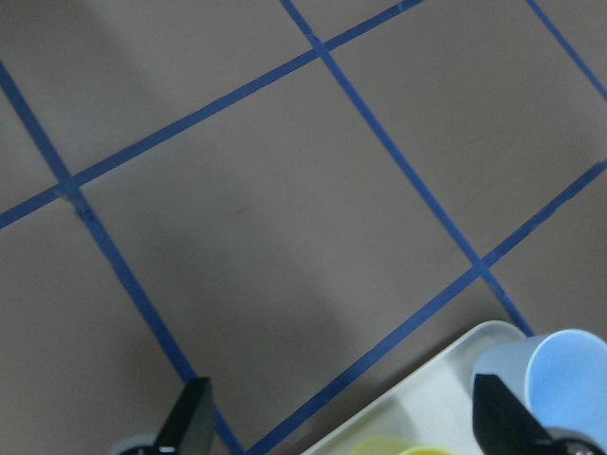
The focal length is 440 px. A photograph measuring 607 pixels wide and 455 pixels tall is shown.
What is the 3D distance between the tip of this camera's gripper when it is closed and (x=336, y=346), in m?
0.182

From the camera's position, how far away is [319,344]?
33.7 cm

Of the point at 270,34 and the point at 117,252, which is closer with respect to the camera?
the point at 117,252

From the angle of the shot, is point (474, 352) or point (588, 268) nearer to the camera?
point (474, 352)

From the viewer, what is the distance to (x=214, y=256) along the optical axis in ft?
1.108

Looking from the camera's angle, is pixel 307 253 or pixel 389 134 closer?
pixel 307 253

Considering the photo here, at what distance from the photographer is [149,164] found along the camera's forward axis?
345 millimetres

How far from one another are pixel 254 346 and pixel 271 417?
0.169 ft

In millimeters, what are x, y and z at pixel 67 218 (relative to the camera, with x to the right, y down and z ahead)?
(-176, -8, 324)

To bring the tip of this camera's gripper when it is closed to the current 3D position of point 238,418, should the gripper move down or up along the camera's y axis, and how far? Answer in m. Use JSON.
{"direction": "down", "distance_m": 0.078}

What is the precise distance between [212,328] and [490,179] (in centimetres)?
27.7

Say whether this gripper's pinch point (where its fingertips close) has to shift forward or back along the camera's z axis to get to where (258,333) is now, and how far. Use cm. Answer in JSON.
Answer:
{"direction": "forward", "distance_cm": 17.0}

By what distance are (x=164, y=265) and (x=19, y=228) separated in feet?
0.345

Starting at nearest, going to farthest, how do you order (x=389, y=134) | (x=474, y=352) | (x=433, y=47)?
1. (x=474, y=352)
2. (x=389, y=134)
3. (x=433, y=47)

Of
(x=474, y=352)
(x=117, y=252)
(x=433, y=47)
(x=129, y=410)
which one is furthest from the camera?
(x=433, y=47)

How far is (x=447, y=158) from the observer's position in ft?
1.309

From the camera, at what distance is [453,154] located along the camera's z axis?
0.401 m

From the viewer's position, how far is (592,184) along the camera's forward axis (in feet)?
1.389

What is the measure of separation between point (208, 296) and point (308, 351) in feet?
0.284

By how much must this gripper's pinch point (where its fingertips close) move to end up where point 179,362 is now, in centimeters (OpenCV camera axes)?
(-10.3, 3.8, 15.4)

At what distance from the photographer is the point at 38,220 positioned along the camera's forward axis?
0.319m

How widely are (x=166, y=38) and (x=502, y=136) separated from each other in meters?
0.317

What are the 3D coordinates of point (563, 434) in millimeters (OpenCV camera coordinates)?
(170, 136, 290)

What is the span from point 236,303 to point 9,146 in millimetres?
207

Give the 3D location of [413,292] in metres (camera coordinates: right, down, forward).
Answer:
(0.089, 0.052, 0.362)

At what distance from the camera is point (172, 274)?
1.077ft

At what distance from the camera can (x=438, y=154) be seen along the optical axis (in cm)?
39.8
